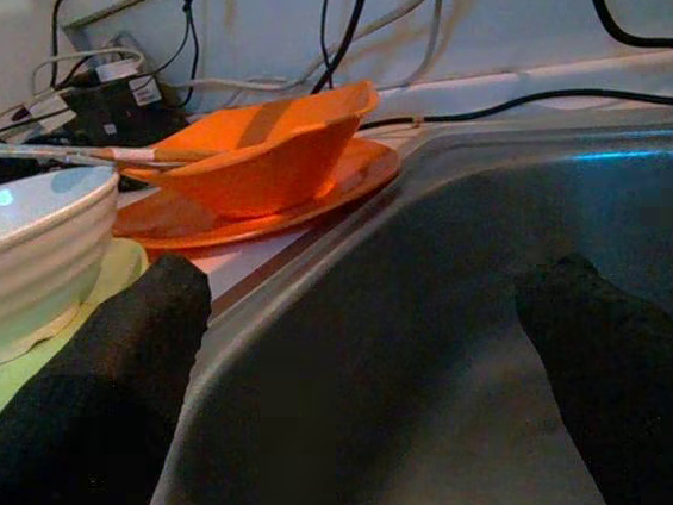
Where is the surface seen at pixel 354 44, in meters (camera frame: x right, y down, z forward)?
(0.017, -0.204, 0.461)

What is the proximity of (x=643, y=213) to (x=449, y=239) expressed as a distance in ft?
0.401

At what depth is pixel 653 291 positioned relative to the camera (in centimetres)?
31.7

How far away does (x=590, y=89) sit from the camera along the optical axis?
36.2 centimetres

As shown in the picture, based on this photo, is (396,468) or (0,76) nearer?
(396,468)

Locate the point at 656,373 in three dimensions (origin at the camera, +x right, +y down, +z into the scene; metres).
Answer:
(0.044, 0.017, 0.066)

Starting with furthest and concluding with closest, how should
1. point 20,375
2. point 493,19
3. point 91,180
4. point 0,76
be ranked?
point 0,76 > point 493,19 > point 91,180 > point 20,375

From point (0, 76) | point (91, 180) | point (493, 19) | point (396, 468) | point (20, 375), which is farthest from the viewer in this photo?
point (0, 76)

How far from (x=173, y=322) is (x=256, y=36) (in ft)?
1.677

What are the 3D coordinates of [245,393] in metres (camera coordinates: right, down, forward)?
(-0.040, 0.062, 0.212)

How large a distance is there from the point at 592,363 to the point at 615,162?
0.271m

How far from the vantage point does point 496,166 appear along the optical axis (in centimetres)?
33.3

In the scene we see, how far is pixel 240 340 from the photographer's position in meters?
0.218

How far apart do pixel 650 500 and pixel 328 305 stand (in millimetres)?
204

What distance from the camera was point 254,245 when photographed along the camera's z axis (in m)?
0.296

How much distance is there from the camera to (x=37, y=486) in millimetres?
53

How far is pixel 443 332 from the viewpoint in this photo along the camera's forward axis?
1.155 feet

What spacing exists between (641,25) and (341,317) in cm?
29.5

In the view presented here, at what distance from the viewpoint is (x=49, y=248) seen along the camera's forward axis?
7.77 inches

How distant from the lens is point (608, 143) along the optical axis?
30.7cm

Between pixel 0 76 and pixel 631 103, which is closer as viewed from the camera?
pixel 631 103

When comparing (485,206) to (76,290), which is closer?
(76,290)

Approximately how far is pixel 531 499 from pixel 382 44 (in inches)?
15.31
